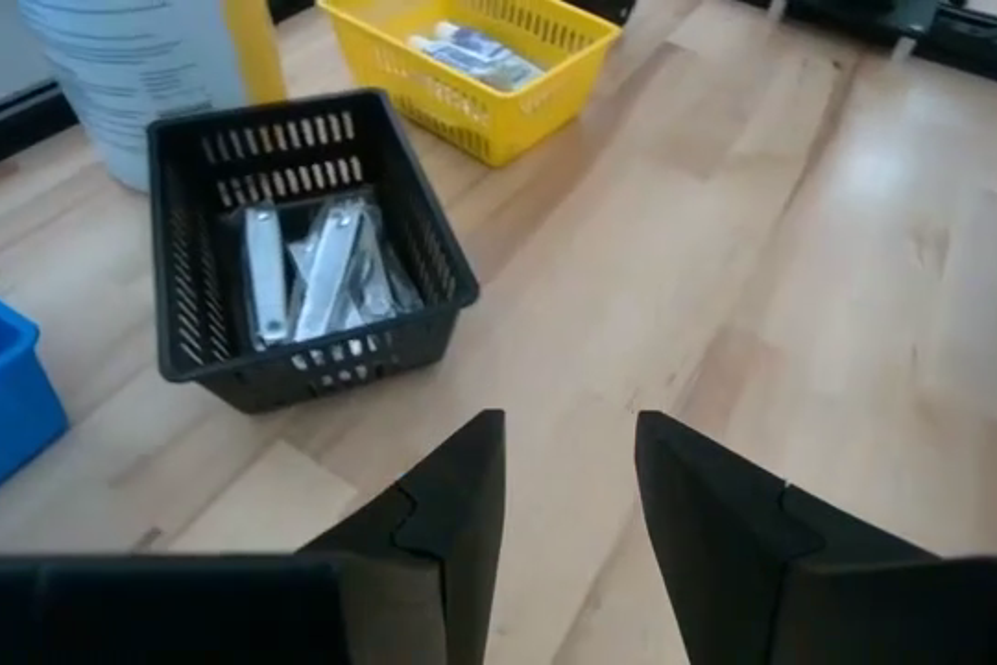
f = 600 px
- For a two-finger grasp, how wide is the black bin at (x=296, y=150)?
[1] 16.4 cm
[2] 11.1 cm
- 2
